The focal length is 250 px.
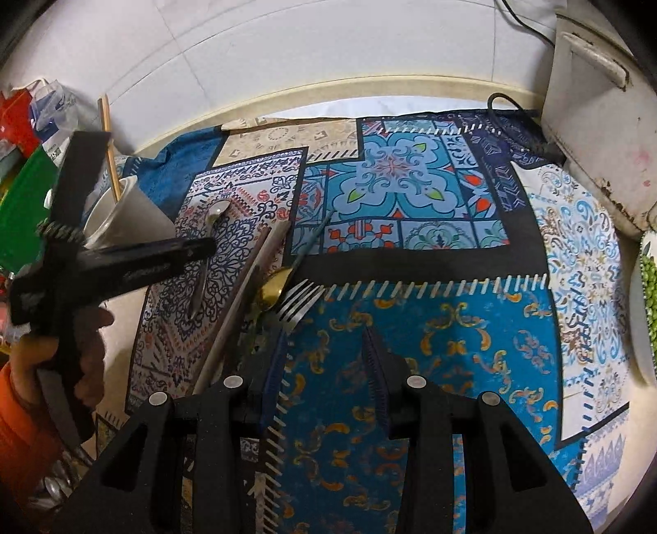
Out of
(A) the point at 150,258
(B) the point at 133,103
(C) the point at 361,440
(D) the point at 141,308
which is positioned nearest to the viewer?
(A) the point at 150,258

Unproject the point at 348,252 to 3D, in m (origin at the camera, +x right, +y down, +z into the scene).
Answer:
(0.022, -0.015, 0.204)

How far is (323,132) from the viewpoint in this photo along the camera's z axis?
291 mm

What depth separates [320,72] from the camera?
27.7 centimetres

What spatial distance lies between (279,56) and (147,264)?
329mm

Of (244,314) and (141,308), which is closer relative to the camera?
(244,314)

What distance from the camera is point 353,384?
0.16 metres

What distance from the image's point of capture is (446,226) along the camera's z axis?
0.634 feet

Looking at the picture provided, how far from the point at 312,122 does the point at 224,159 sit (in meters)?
0.14

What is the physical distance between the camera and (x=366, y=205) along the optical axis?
22.0cm

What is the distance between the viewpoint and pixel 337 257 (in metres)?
0.20

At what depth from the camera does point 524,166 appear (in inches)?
7.46

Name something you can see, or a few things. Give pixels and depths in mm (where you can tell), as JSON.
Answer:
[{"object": "silver fork", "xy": [296, 304], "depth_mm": 194}, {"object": "green board", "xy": [25, 205]}, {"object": "white appliance", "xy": [599, 115]}, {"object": "gold spoon", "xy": [273, 287], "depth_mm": 199}]

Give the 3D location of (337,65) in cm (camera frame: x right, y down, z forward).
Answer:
(2.3, -28.5, 26.5)

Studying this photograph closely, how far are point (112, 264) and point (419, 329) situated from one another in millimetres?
190

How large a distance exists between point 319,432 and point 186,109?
19.16 inches

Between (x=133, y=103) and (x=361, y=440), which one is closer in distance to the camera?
(x=361, y=440)

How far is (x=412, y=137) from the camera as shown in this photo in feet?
0.83
